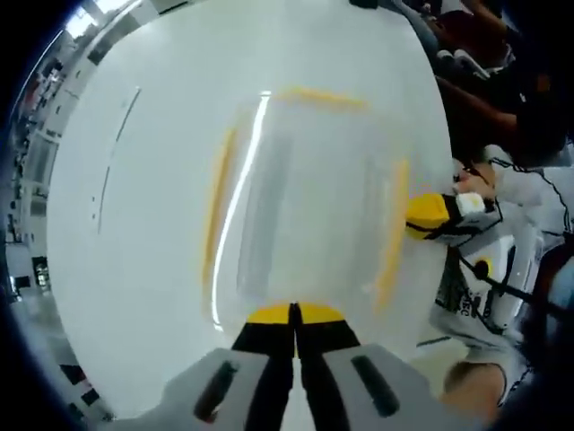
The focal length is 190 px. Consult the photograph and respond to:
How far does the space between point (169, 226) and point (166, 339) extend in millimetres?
177

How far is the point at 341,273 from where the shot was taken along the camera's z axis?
190 millimetres

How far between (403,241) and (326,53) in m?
0.287

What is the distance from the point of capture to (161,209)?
0.659 feet

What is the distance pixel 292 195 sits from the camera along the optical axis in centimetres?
19.6

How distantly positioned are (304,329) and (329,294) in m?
0.128

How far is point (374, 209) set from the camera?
7.61 inches

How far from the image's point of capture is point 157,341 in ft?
0.622

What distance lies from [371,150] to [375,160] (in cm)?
1.3

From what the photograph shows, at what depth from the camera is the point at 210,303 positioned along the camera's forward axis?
19.2cm

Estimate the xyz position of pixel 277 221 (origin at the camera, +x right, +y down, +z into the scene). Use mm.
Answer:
(-15, 7, 195)

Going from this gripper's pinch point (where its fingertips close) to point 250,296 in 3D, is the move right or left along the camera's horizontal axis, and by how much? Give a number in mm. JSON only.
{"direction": "left", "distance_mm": 43}

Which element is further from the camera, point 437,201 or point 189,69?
point 189,69

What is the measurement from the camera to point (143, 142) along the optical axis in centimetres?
20.9

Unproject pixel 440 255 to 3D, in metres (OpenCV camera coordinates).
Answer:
(0.196, 0.054, 0.188)

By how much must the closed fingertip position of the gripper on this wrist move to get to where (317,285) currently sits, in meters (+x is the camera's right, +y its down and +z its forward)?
(0.030, 0.025, 0.066)

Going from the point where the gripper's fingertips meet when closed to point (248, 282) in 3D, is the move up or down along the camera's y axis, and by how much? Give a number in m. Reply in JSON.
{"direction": "down", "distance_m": 0.023}

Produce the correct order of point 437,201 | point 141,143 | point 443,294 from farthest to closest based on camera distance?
point 141,143
point 443,294
point 437,201

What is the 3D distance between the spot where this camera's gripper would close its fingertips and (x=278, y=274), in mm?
70

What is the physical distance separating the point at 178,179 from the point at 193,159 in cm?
3.1

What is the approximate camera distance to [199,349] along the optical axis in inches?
7.41

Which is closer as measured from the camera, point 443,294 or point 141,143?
point 443,294

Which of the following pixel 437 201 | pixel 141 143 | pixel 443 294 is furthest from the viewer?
pixel 141 143

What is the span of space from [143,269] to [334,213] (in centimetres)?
26.7

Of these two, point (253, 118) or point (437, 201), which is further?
point (253, 118)

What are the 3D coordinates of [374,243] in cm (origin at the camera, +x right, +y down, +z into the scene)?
(9.0, 3.2, 19.1)

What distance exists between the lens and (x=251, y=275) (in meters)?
0.193
